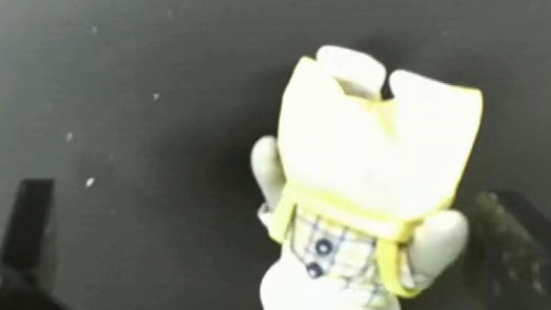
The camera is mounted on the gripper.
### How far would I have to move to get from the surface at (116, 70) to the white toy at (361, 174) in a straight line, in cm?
6.2 cm

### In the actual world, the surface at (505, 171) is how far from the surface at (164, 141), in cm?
8.4 cm

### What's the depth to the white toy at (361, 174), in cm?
16.9 cm

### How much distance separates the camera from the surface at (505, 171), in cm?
20.4 cm

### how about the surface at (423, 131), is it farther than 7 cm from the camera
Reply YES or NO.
YES

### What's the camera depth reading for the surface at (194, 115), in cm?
19.0 cm

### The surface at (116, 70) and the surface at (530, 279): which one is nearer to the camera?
the surface at (530, 279)

